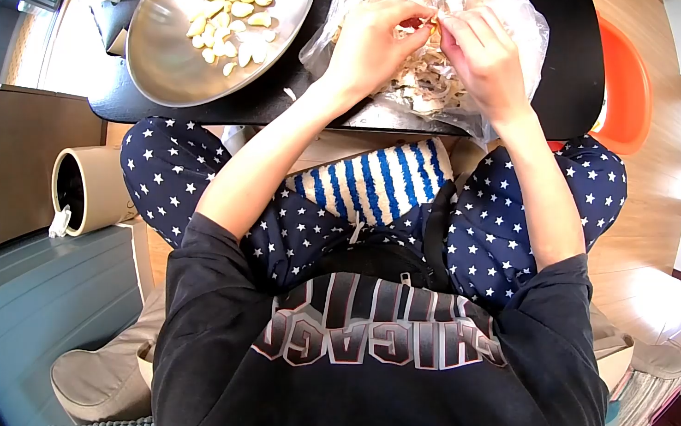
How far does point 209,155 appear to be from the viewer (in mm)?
351

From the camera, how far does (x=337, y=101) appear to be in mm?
237

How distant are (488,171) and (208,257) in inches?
14.94

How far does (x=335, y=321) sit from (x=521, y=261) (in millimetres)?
250

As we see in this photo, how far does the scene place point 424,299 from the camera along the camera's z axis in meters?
0.30

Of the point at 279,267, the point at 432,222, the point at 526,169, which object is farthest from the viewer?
the point at 432,222

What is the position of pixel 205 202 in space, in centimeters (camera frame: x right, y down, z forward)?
(-14.7, -1.0, 28.3)

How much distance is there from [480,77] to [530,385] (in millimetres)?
282

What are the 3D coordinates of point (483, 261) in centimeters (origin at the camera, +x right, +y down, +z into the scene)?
(20.2, 7.2, 36.6)

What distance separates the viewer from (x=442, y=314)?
299 mm

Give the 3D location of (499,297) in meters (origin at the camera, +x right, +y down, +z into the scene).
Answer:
(0.229, 0.128, 0.357)

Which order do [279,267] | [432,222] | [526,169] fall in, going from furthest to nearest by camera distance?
[432,222]
[279,267]
[526,169]

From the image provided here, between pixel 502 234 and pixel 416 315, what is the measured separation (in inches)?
6.52

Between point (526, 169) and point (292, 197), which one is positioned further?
point (292, 197)

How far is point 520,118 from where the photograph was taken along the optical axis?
0.22 metres

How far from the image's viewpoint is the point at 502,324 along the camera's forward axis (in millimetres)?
278

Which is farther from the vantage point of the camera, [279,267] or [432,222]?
[432,222]

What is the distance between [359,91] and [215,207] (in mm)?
181

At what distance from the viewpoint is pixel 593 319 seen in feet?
2.13

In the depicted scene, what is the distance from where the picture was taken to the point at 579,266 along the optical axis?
232 millimetres

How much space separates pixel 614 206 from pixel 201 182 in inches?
20.89

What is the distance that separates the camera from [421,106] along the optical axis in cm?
31.6
